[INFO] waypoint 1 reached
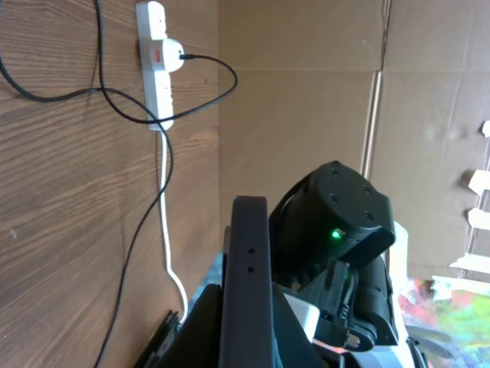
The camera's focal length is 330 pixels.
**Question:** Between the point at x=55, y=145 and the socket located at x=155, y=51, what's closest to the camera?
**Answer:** That's the point at x=55, y=145.

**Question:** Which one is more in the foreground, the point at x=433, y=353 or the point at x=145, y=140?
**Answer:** The point at x=145, y=140 is closest.

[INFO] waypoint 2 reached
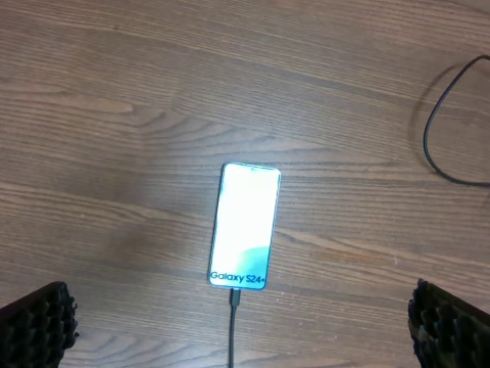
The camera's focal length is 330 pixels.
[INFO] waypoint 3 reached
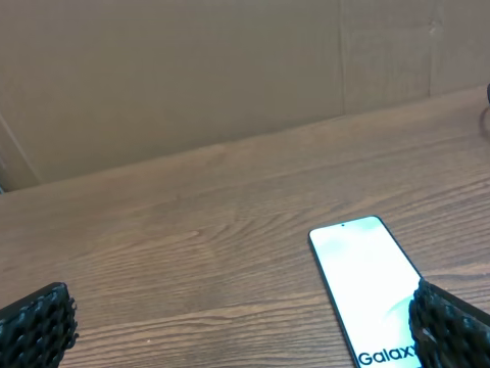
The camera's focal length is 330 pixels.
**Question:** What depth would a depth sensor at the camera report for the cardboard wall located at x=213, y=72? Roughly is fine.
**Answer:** 581 millimeters.

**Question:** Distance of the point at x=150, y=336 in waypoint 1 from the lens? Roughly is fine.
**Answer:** It's about 647 millimeters away.

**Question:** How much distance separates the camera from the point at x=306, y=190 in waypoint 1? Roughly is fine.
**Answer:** Somewhere near 226 millimeters.

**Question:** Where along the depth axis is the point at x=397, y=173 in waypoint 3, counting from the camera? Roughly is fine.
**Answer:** I'd say 418 millimeters.

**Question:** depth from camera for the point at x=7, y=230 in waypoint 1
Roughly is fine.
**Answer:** Roughly 318 millimeters from the viewpoint.

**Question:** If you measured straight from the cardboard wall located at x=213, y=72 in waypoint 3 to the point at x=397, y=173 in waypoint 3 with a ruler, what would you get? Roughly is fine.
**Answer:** It comes to 347 millimeters.

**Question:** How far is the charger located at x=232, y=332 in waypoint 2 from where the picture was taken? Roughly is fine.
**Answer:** The depth is 426 millimeters.

